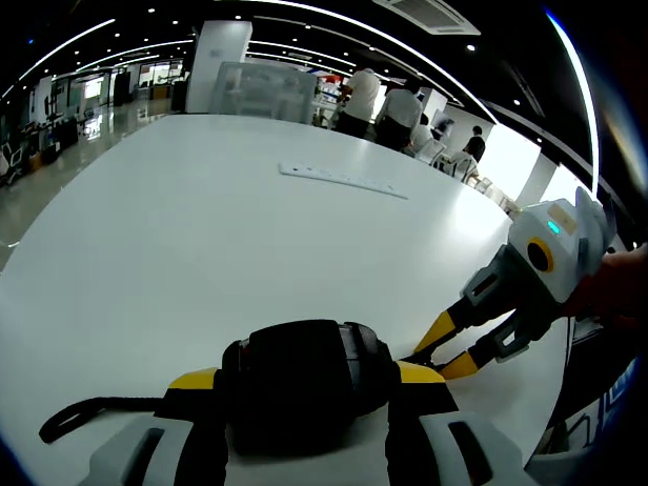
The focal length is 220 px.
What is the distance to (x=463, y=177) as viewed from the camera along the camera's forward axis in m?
2.925

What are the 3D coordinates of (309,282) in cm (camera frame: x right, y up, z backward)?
(-1.4, -3.7, -21.0)

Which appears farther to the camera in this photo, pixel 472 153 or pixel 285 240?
pixel 472 153

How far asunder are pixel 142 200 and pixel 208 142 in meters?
0.267

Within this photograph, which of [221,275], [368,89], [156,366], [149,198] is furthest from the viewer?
[368,89]

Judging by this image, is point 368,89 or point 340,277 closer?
point 340,277

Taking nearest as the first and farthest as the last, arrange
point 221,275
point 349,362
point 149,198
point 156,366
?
point 349,362 < point 156,366 < point 221,275 < point 149,198

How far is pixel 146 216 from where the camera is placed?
20.3 cm

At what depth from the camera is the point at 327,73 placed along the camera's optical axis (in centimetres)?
514.7

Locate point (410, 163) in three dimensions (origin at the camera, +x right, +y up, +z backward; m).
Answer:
(0.387, 0.357, -0.901)

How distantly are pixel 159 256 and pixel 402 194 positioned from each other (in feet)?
1.633

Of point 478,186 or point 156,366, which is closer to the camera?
point 156,366

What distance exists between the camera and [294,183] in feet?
1.188

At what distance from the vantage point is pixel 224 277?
183mm

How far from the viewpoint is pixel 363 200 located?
39.6cm

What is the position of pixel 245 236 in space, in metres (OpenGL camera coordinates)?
(-0.085, 0.008, -0.232)

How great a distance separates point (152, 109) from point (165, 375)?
6.028m

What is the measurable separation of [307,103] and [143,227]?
37.33 inches

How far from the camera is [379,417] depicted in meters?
0.126

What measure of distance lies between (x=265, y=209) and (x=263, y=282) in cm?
11.9

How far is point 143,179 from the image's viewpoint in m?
0.256

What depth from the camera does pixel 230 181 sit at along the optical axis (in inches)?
12.27

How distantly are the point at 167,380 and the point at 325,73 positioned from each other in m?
7.146
